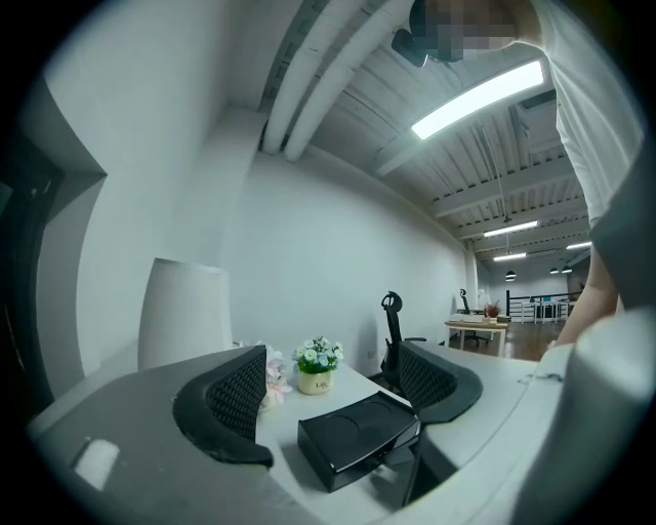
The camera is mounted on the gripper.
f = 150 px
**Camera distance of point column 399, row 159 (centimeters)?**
~150.4 cm

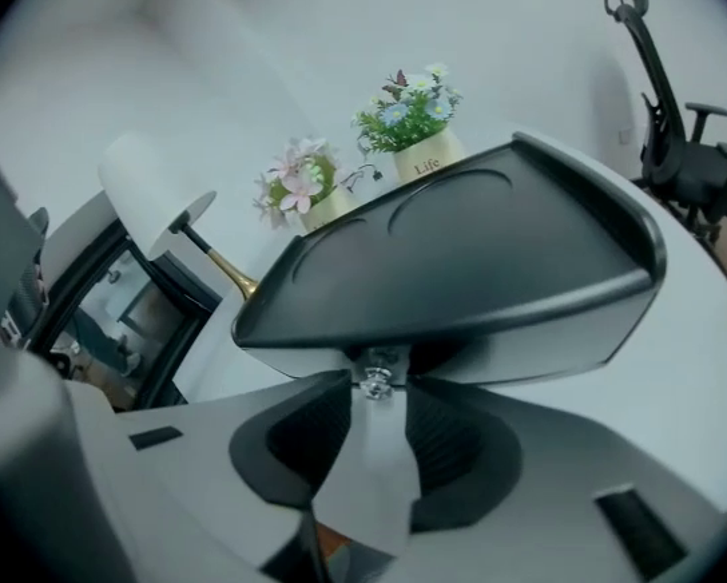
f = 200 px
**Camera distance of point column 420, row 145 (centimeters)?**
~25.1 cm

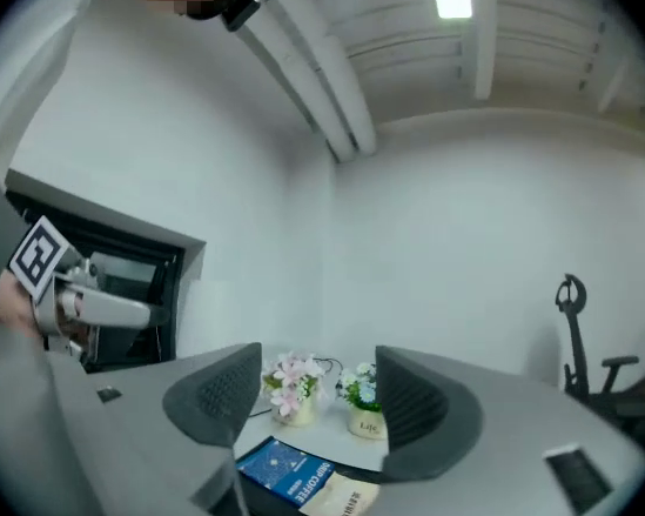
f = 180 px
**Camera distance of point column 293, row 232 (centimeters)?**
~132.6 cm

